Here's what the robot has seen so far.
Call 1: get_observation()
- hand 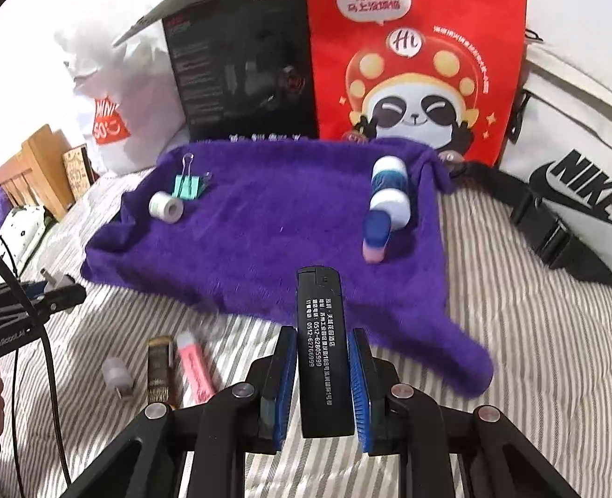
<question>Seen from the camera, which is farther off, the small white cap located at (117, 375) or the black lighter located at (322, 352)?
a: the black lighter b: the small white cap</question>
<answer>b</answer>
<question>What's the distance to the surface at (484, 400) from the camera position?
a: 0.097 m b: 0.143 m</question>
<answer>b</answer>
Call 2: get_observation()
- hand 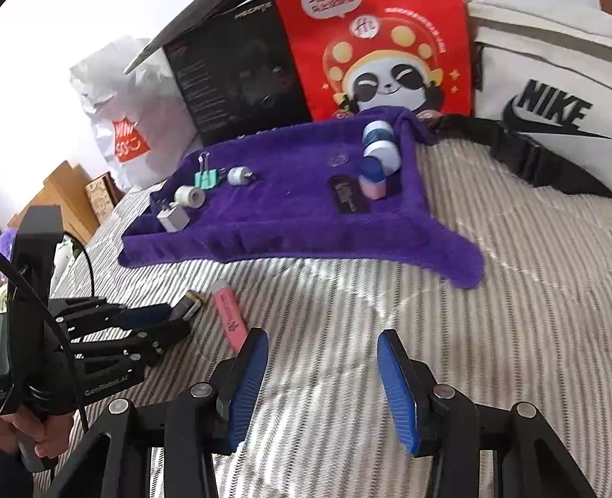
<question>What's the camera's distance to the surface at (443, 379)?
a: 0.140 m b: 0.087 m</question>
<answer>a</answer>
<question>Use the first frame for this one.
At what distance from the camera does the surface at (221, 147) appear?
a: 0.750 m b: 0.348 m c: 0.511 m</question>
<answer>b</answer>
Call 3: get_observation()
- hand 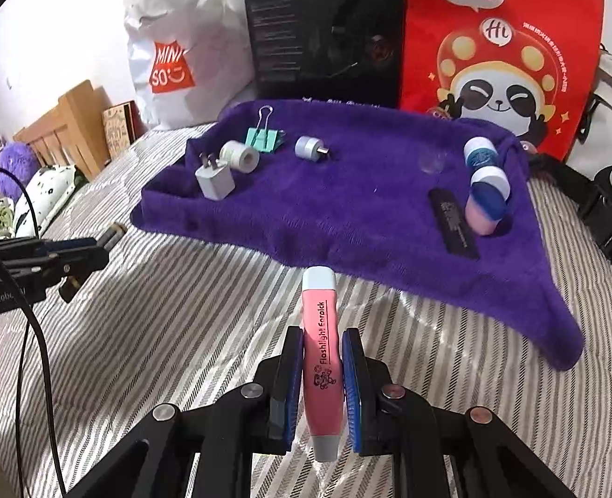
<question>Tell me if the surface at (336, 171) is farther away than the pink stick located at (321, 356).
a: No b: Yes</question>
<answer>b</answer>
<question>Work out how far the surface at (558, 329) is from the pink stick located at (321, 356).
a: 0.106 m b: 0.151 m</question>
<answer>b</answer>
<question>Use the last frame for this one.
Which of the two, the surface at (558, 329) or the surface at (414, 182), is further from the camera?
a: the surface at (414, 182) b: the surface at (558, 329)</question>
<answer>a</answer>
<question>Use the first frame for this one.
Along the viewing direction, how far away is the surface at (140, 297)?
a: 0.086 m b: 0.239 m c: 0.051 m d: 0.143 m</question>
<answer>b</answer>
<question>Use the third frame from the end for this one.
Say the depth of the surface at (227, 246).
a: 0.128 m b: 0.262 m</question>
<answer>b</answer>
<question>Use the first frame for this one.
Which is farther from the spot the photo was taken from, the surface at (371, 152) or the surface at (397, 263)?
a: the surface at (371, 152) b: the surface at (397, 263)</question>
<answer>a</answer>
